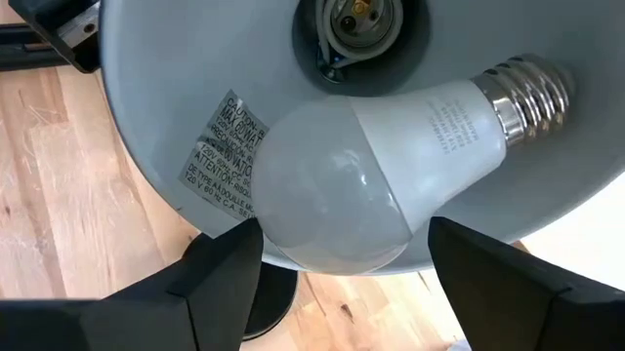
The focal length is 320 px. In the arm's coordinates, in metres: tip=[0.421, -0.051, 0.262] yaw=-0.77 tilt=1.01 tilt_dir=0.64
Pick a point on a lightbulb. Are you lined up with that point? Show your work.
Lightbulb: at (381, 166)
Where the gripper would land, going straight down: (348, 229)
Gap right in the picture: about 0.000 m
Gap up in the picture: about 0.004 m
Picture right, in the arm's axes = (cos(yaw), sin(yaw)) = (cos(-0.77), sin(-0.77)) = (0.718, -0.696)
Picture up, in the arm's axes = (-sin(yaw), cos(yaw)) = (0.696, 0.718)
Move = gap right * picture right + gap up * picture up = 0.000 * (0.718, -0.696) + 0.004 * (0.696, 0.718) = (0.003, 0.003) m
New position = tip + move = (0.421, -0.051) + (0.003, 0.003) = (0.424, -0.048) m
Distance to move = sqrt(0.003^2 + 0.003^2) = 0.004 m
Lined up (within 0.02 m)? 0.004 < 0.02, so yes
